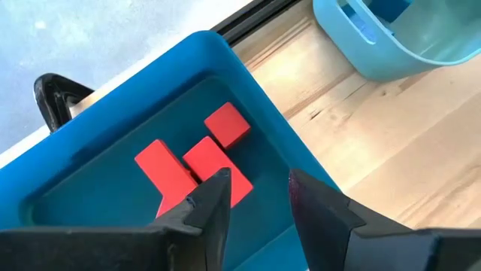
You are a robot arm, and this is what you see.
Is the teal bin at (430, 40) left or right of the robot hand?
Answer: right
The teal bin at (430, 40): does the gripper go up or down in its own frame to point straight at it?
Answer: up
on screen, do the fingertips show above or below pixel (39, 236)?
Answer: above
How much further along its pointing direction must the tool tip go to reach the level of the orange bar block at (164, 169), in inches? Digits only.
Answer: 2.9
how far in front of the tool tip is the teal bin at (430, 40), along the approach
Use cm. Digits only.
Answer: 16.6
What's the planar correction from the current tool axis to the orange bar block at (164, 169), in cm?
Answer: left: 7.1 / down: 3.3
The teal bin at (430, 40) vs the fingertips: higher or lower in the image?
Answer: higher
